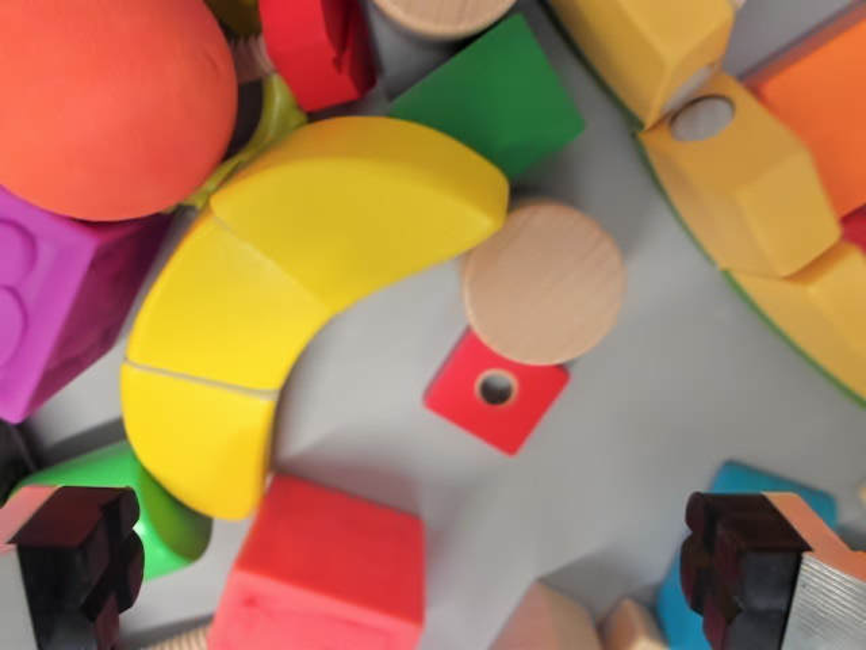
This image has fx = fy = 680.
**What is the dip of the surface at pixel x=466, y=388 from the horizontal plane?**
1°

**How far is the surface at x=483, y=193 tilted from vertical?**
35°

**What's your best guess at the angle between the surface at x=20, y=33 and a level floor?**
16°

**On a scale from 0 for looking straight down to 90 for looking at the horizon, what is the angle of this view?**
16°

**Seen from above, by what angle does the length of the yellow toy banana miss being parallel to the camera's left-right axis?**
52°

